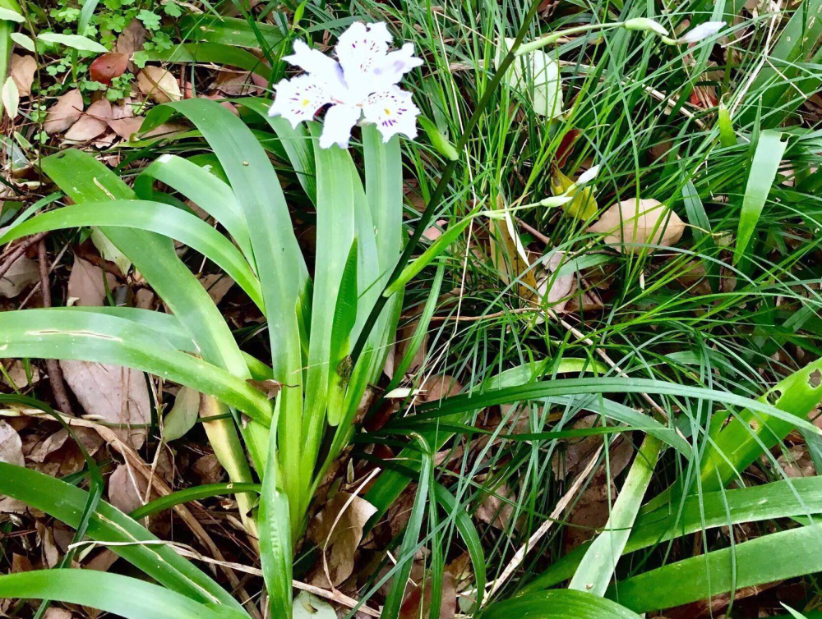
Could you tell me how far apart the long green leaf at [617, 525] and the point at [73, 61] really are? ~374 millimeters
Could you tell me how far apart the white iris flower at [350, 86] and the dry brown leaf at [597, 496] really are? ~223 millimeters
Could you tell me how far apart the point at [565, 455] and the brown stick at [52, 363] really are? ~253 millimeters
